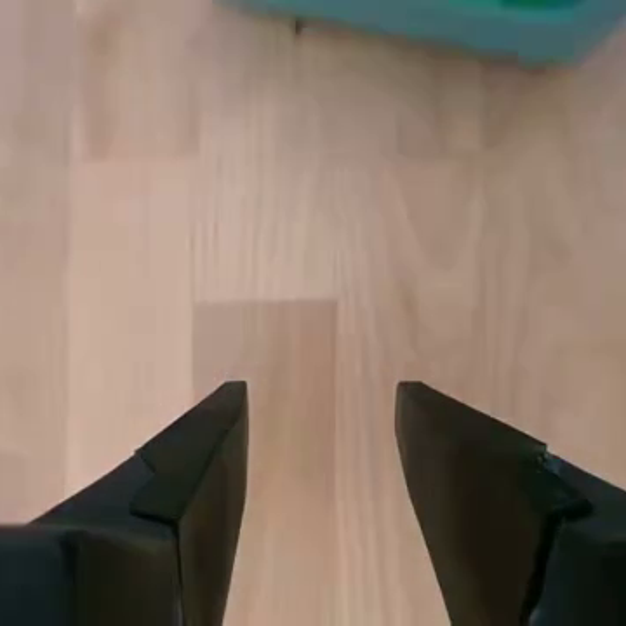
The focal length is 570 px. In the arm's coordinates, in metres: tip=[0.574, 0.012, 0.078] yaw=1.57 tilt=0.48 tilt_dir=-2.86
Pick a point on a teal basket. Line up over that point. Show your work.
Teal basket: at (539, 32)
Spot straight below the gripper: (337, 402)
Error right in the image ~ 0.059 m
Error up in the image ~ 0.105 m
Image right, in the arm's axes = (cos(yaw), sin(yaw)) = (cos(1.57), sin(1.57)) = (0.001, 1.000)
Image up, in the arm's axes = (-sin(yaw), cos(yaw)) = (-1.000, 0.001)
Move = error right * image right + error up * image up = 0.059 * (0.001, 1.000) + 0.105 * (-1.000, 0.001) = (-0.105, 0.059) m
Goal = tip + move = (0.574, 0.012) + (-0.105, 0.059) = (0.469, 0.071) m
Distance to move = sqrt((-0.105)**2 + 0.059**2) = 0.120 m
Lined up already (within 0.02 m)? 0.120 >= 0.02, so no
